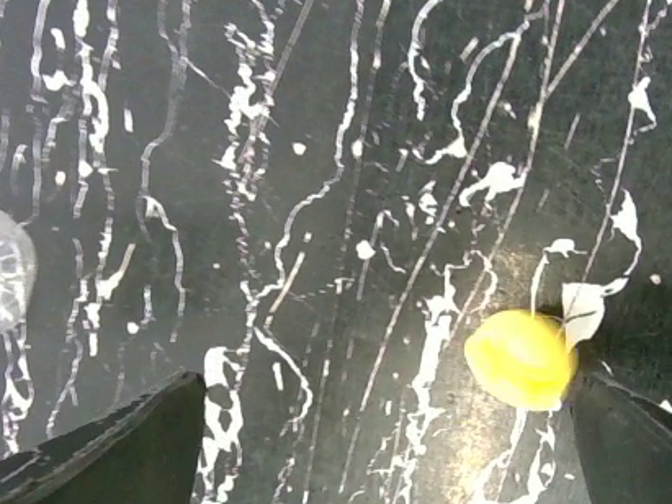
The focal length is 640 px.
The camera is staying still. Which way should the yellow cap at (520, 359) move so it's centred from side to side in the photo? -> left
if the fingers only open to 1.5 centimeters, is the yellow cap at (520, 359) narrow enough for them? Return a boolean. -> false
